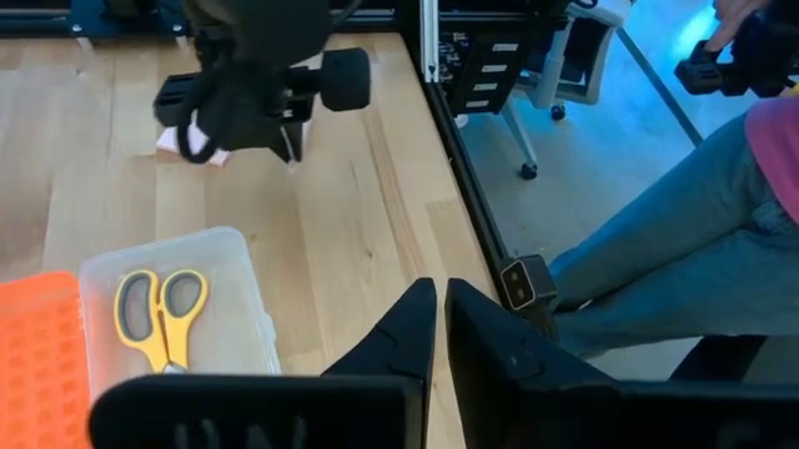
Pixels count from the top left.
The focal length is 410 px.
Question: Measuring the scissors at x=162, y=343's sideways offset from the gripper along the camera's right-to-left axis, is it negative or positive?
Answer: Positive

Question: Compared with panning right, does panning the camera left carry more or less chance of the orange lid blocking the middle of the view?
Answer: More

Question: If the goal is to get the orange lid nearer the photo's vertical midline, should I tap its left or right side?
Answer: Left

